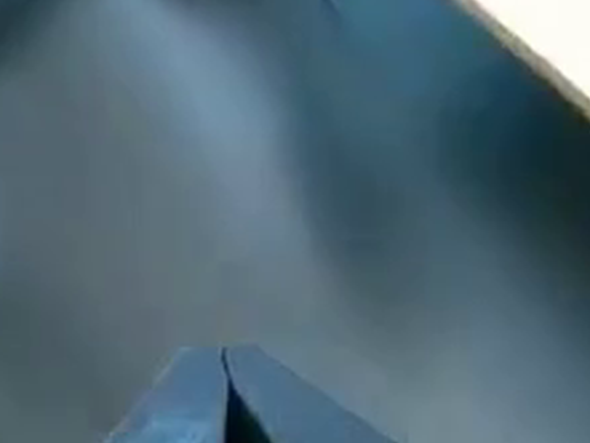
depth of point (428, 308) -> 34.2 cm, roughly.
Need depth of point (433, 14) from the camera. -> Roughly 42.3 cm from the viewpoint.
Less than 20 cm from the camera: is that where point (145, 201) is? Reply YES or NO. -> NO
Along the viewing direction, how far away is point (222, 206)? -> Looks like 41.7 cm.
